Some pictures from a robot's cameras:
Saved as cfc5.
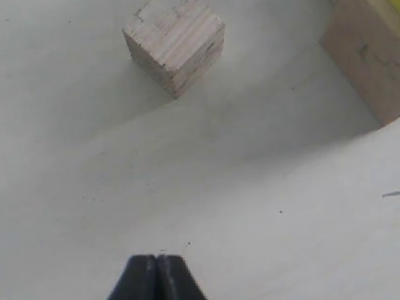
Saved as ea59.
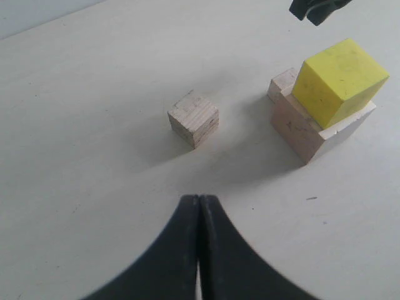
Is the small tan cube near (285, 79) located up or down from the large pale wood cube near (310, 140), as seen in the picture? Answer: up
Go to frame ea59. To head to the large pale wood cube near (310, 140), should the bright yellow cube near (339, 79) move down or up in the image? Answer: down
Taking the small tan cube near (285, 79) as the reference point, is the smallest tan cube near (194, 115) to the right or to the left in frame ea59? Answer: left
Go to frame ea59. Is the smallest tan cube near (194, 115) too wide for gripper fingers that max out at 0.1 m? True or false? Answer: False
